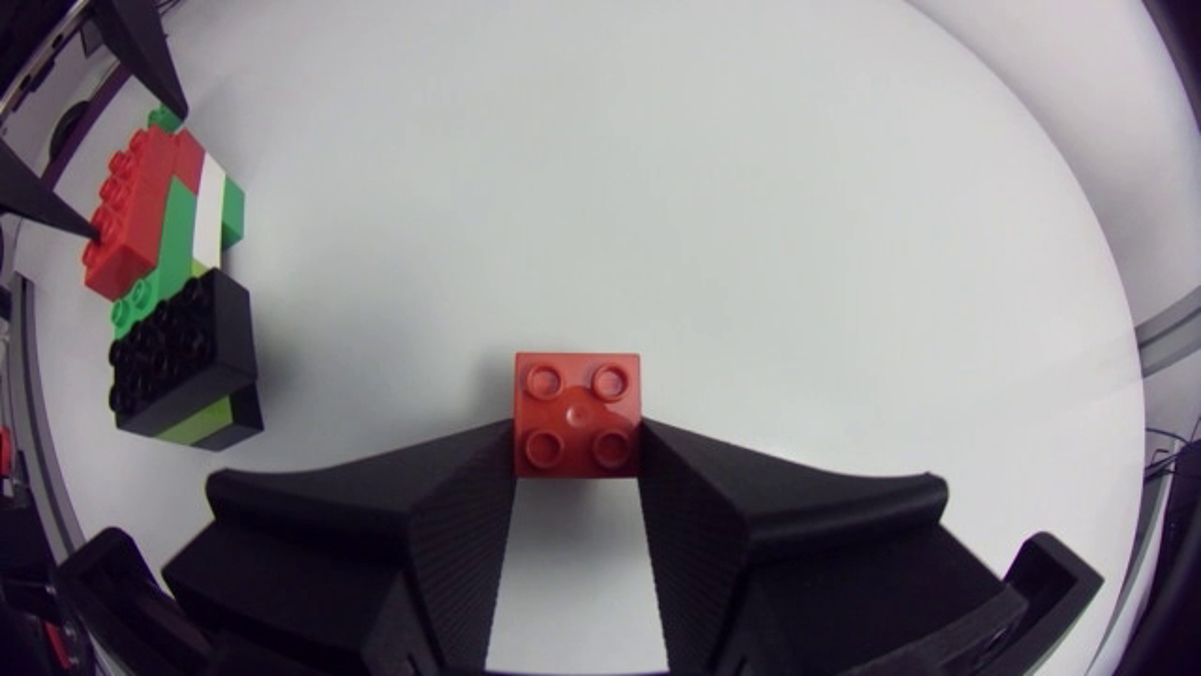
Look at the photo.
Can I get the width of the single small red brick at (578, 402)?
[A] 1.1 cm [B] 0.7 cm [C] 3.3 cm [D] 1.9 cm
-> [C]
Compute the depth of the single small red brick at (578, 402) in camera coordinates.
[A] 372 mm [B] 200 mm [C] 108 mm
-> [C]
